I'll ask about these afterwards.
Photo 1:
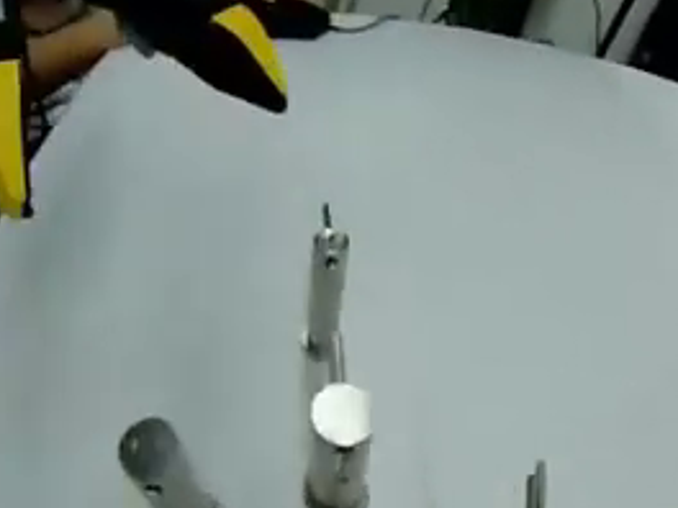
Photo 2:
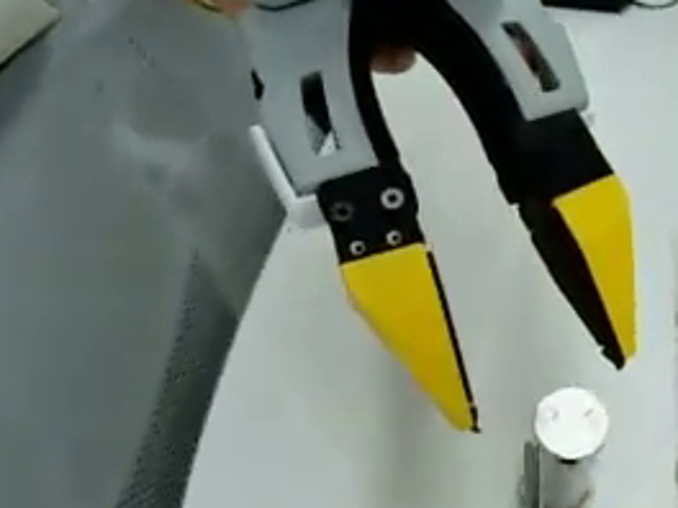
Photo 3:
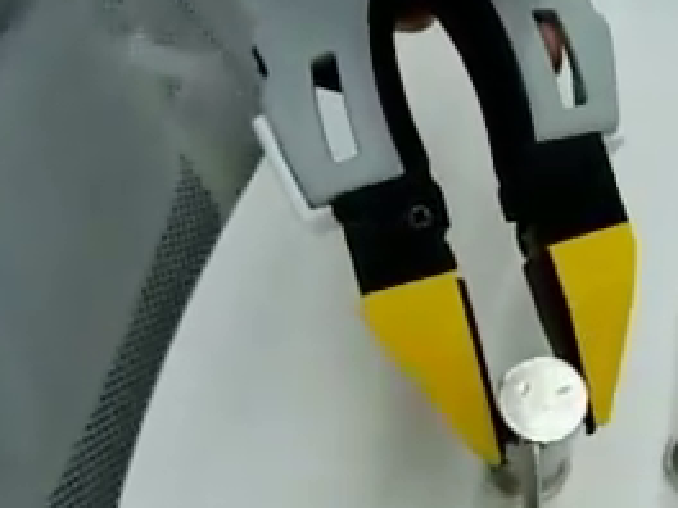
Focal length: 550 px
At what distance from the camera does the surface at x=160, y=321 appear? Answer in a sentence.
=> In this image, the depth of the surface at x=160, y=321 is roughly 28.1 cm.
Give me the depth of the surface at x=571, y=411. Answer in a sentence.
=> The camera is separated from the surface at x=571, y=411 by 10.0 cm.
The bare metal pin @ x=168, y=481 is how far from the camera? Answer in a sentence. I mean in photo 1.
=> The z-distance from the camera to the bare metal pin @ x=168, y=481 is 13.4 cm.
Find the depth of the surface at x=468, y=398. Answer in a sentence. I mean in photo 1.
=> Looking through the camera, the surface at x=468, y=398 is about 22.7 cm away.
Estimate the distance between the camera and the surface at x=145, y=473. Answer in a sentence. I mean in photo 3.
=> Seen from the camera, the surface at x=145, y=473 lies at a depth of 19.1 cm.
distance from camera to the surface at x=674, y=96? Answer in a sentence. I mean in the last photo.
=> In camera coordinates, the surface at x=674, y=96 has a depth of 23.2 cm.
